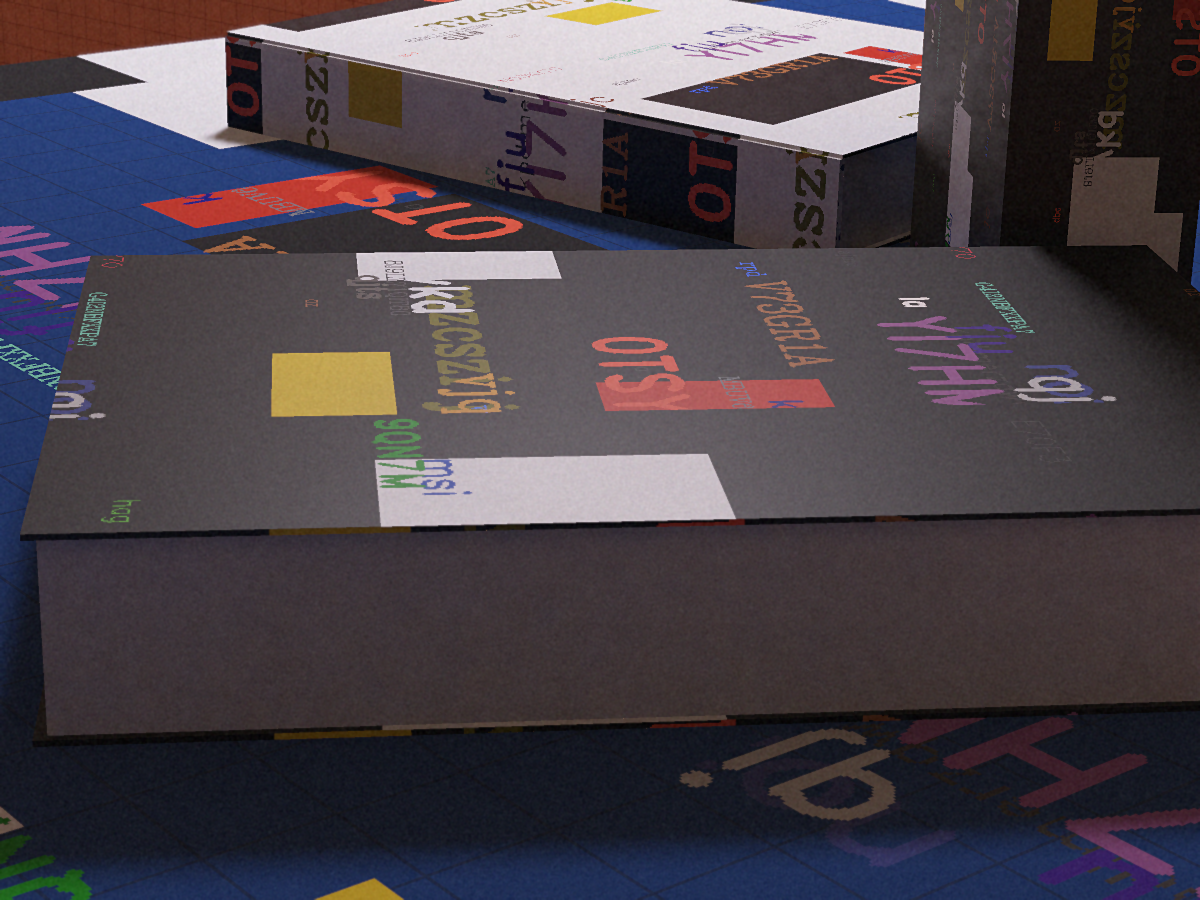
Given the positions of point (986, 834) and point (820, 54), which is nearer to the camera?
point (986, 834)

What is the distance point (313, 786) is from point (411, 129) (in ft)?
1.150

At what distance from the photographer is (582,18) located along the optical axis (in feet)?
2.467

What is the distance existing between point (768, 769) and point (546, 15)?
424mm

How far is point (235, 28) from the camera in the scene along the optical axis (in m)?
4.734

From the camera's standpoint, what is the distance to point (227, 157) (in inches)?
27.47

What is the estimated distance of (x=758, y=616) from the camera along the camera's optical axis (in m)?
0.378

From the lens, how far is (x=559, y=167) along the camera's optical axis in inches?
25.88

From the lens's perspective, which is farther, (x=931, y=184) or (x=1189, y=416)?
(x=931, y=184)

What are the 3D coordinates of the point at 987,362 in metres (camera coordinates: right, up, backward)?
(0.066, 0.015, -0.441)

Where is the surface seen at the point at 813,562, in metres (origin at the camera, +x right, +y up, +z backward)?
(0.031, -0.016, -0.376)

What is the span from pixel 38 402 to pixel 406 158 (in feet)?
0.662

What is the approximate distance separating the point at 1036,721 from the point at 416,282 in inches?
5.99

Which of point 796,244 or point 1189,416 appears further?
point 796,244

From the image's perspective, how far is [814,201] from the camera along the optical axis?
0.610 metres

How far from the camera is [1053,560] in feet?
1.249

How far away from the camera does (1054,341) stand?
45.3cm

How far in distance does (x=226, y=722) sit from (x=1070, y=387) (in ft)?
0.495

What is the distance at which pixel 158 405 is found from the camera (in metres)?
0.411

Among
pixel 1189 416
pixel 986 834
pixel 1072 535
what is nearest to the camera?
pixel 986 834

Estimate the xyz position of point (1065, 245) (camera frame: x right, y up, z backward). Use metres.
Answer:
(0.095, 0.042, -0.531)

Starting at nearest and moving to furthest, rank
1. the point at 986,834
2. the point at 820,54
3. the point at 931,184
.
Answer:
the point at 986,834 < the point at 931,184 < the point at 820,54

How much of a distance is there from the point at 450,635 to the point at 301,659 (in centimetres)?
2.2
